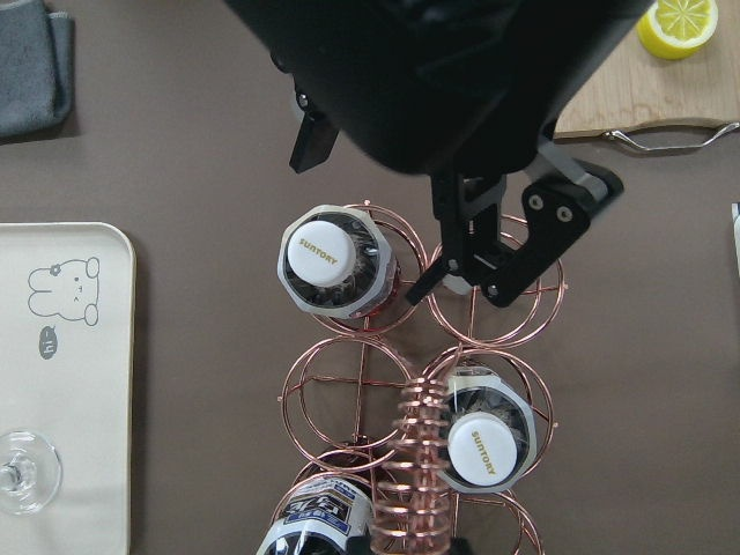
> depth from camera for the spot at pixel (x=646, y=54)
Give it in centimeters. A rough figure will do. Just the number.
47
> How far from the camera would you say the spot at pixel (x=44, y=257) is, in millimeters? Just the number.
471
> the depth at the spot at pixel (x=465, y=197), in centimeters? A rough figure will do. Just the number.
19
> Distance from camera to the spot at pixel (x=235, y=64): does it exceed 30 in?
No
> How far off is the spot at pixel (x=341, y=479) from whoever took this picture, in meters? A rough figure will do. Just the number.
0.35
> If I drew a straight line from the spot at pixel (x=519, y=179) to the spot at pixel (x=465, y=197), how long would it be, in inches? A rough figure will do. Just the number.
12
